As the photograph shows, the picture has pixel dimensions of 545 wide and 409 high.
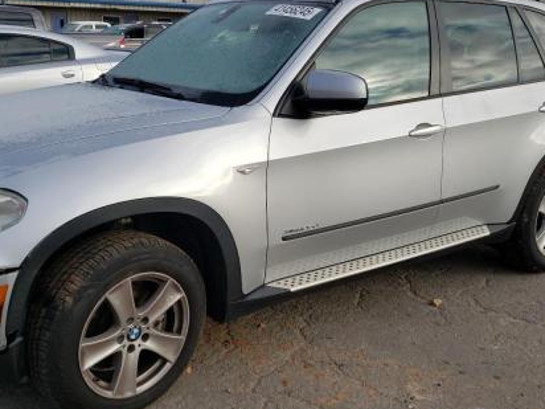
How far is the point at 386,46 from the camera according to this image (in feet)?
11.8

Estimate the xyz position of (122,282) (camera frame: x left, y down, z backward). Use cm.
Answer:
(59, 31, -268)

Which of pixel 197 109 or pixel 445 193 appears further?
pixel 445 193

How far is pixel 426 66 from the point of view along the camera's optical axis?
3.70 meters

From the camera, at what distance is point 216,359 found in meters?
3.40

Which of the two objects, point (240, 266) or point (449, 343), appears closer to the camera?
point (240, 266)

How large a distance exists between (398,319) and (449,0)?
1825mm

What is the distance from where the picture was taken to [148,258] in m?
2.71

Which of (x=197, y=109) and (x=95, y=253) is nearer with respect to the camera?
(x=95, y=253)

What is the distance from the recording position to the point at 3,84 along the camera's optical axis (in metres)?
7.18

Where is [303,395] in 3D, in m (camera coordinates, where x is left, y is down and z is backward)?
(-0.14, 0.86, -3.11)

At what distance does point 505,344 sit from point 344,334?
836 millimetres

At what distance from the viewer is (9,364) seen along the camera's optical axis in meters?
2.53

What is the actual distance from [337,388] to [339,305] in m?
0.93

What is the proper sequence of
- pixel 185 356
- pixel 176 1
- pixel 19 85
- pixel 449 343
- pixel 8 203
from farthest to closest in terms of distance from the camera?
pixel 176 1 → pixel 19 85 → pixel 449 343 → pixel 185 356 → pixel 8 203

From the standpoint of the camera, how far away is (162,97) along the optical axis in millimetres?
3377

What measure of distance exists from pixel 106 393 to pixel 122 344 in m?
0.20

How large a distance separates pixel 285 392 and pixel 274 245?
67 cm

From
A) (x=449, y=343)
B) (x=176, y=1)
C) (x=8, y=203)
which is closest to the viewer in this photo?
(x=8, y=203)

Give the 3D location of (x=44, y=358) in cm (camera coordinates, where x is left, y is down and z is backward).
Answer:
(85, 57, -254)

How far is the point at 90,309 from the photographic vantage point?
2.59 m

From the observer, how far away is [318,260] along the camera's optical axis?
10.9 feet

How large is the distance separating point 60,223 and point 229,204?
2.40 ft
